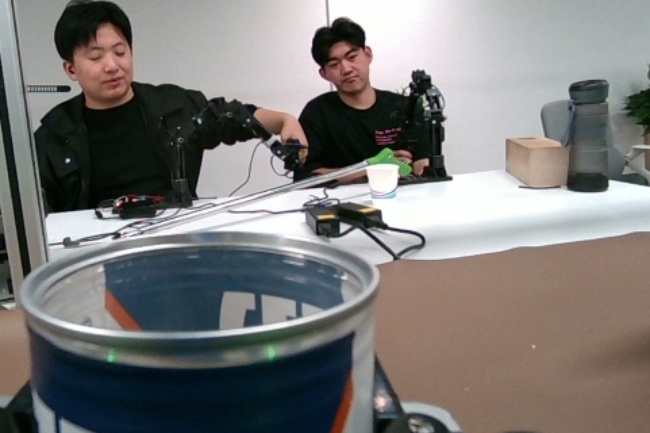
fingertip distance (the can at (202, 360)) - 8 cm
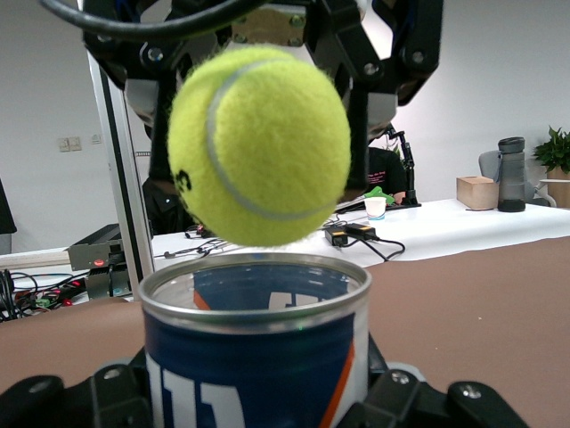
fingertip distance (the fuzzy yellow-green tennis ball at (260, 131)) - 11 cm
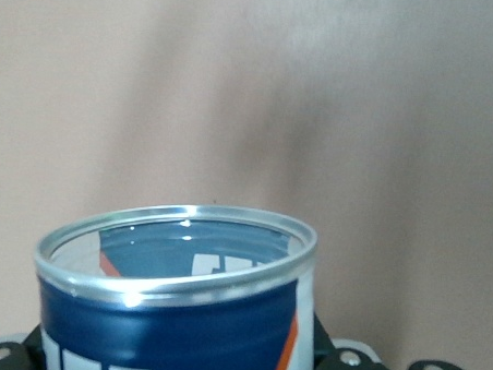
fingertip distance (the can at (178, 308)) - 8 cm
